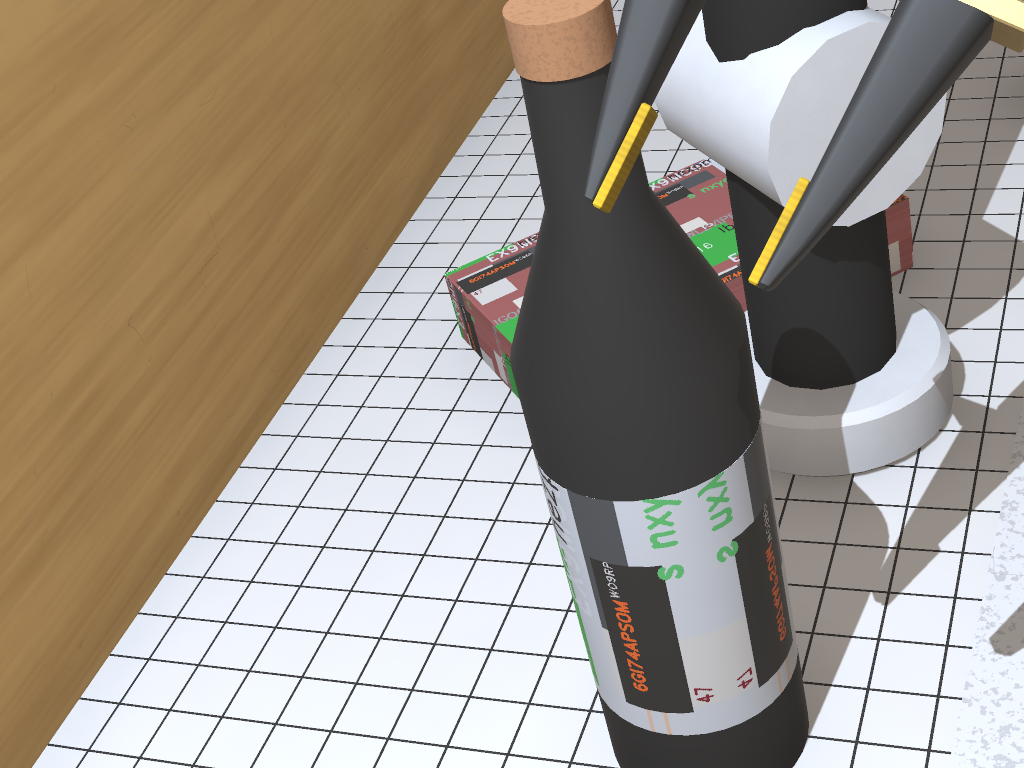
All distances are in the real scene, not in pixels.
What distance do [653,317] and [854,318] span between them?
0.24 m

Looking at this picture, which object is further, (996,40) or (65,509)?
(65,509)

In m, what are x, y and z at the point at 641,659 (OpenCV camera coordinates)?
(0.044, 0.094, 0.541)

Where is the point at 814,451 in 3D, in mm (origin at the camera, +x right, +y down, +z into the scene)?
(133, 30, 700)

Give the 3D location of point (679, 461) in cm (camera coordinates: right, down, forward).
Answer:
(5.2, 2.4, 48.8)

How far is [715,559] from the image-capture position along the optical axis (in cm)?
51.4

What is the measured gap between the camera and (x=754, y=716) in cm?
55.9

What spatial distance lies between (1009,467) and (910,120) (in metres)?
0.37

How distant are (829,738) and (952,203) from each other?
380 mm

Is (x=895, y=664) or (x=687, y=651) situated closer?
(x=687, y=651)

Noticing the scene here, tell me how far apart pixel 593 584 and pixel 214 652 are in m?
0.24

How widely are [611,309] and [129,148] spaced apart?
0.34 metres

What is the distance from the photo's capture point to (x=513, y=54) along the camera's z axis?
0.44m

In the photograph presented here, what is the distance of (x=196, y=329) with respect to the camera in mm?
776

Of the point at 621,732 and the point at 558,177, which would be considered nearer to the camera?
the point at 558,177

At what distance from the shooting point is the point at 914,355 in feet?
2.34

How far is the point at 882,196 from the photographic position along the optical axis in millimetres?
642

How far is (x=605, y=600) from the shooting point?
0.53 metres

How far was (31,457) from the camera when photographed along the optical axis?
2.188 ft

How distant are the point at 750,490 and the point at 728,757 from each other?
0.369 feet

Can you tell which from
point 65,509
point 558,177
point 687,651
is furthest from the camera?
point 65,509

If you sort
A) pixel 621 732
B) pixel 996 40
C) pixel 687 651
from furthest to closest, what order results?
pixel 621 732 → pixel 687 651 → pixel 996 40

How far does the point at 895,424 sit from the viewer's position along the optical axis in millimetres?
694
